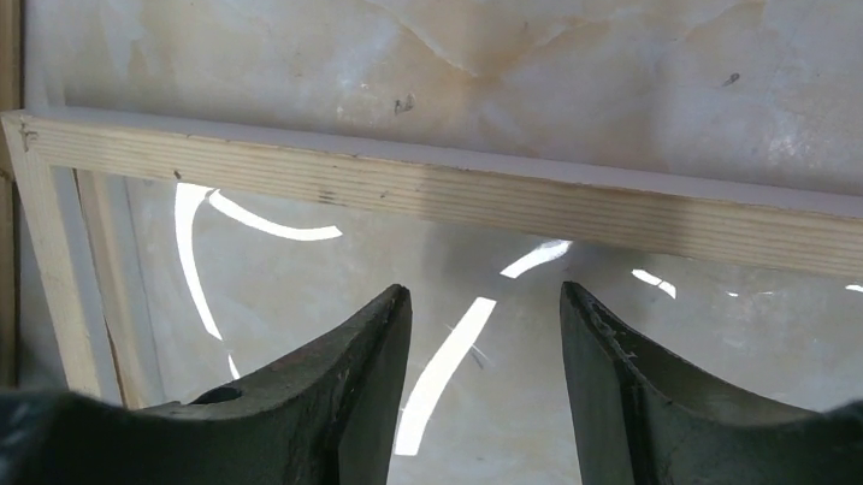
gripper lateral delta to the pane:
right 9.1 centimeters
camera range to the pane:
14.1 centimeters
